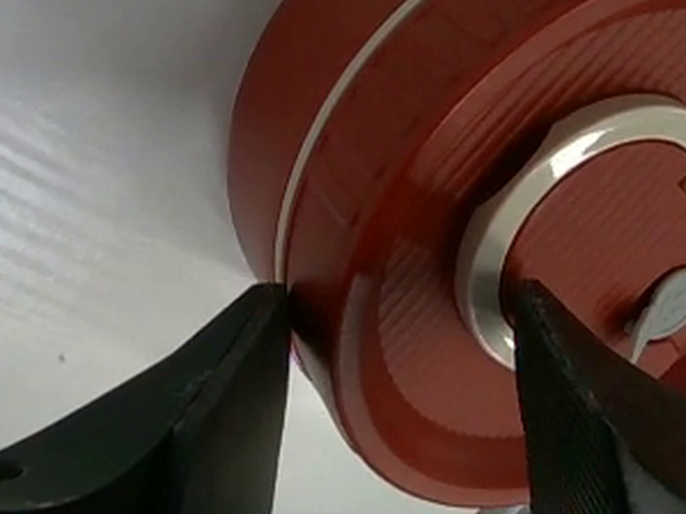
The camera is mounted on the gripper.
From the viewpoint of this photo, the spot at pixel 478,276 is 14.3 cm away.
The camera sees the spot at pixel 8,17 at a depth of 14.9 cm.
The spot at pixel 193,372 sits 10.6 cm from the camera.
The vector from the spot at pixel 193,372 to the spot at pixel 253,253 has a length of 6.8 cm.
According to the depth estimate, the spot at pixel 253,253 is 17.3 cm from the camera.
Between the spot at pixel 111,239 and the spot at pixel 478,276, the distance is 7.9 cm.
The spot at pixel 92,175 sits 17.2 cm from the camera.
